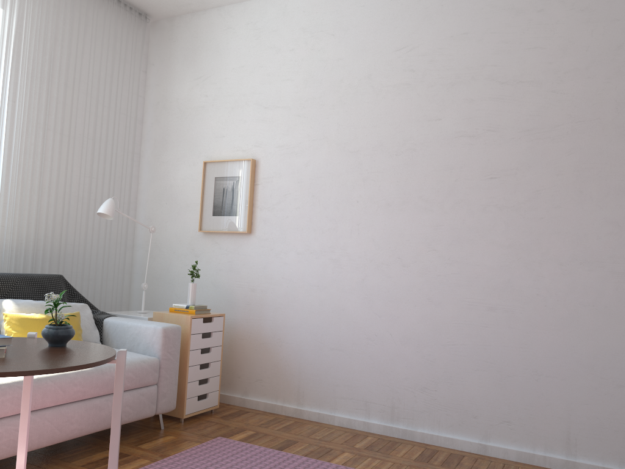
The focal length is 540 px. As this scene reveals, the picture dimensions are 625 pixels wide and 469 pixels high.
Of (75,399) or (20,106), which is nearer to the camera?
(75,399)

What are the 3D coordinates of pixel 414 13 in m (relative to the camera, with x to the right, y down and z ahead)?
(0.63, -1.43, 3.37)

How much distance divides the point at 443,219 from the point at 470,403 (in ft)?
3.47

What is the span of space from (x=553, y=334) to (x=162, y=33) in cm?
360

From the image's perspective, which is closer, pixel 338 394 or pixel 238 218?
pixel 338 394

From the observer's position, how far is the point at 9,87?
331 centimetres

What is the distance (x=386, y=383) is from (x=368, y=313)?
0.43 m

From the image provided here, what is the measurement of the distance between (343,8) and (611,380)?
2.75m

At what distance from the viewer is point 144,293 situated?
376cm

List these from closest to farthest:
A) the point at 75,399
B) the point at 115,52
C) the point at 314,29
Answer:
the point at 75,399 < the point at 314,29 < the point at 115,52

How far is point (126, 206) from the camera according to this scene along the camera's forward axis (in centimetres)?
413

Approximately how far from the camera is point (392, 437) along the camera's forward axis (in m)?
3.21

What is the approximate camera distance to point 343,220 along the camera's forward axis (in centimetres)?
349

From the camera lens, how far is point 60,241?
3623 mm

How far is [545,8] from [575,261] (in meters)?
1.42

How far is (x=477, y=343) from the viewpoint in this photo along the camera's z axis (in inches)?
120

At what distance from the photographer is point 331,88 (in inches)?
142

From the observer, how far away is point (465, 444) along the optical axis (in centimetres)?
303

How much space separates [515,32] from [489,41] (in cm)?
14

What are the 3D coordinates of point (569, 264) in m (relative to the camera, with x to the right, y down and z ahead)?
(1.36, 0.11, 2.87)

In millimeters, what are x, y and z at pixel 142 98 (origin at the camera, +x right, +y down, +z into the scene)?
(-1367, -1173, 4353)

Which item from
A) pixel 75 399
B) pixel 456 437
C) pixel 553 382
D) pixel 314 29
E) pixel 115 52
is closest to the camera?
pixel 75 399

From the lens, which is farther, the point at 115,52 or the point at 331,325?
the point at 115,52
